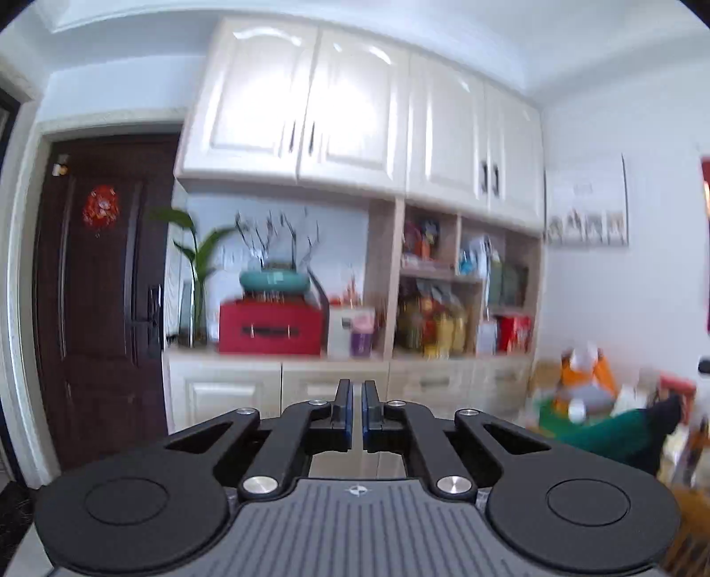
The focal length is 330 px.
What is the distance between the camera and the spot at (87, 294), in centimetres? That's 143.5 centimetres.
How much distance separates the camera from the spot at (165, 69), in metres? Its depth is about 1.174 metres.
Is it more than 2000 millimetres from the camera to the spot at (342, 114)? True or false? False.
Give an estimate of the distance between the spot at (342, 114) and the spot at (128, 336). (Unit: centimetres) Just about 160.0 centimetres.
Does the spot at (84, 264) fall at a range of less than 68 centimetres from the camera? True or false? False.
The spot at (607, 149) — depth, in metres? It's roughly 1.132 metres from the lens.
